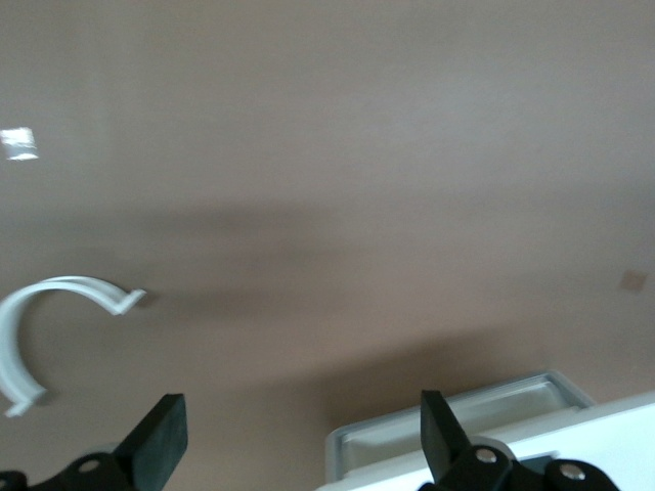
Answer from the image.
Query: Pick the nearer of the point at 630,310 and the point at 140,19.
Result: the point at 140,19
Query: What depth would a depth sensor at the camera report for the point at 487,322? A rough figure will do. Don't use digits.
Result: forty-seven centimetres
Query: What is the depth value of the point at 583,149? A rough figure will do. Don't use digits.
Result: forty-three centimetres
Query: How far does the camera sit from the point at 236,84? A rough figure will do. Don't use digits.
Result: forty centimetres
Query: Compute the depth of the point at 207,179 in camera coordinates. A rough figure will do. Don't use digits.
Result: forty-two centimetres
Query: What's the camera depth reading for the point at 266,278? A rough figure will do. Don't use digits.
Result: forty-five centimetres
